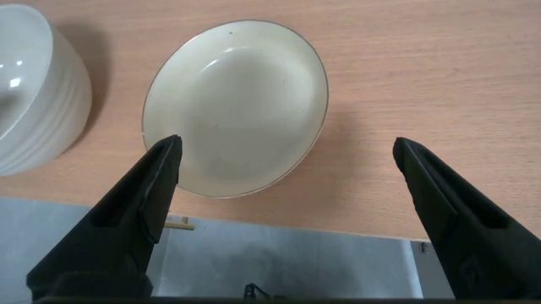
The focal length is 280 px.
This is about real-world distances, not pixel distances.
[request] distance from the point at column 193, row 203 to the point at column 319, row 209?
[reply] 8.8 cm.
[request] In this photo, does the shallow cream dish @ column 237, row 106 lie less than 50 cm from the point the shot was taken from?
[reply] Yes.
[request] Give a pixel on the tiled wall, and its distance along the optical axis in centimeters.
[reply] Not in view.
